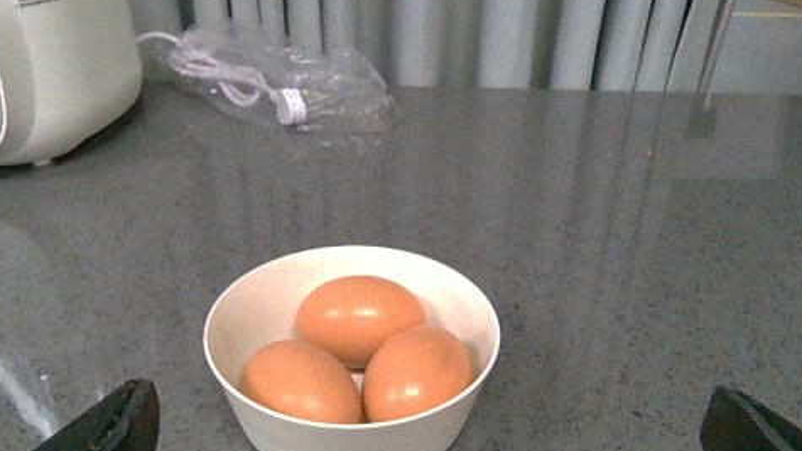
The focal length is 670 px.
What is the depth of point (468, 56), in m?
0.74
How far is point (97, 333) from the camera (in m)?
0.35
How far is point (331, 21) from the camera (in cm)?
68.8
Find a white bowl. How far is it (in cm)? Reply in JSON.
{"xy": [254, 313], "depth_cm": 29.8}
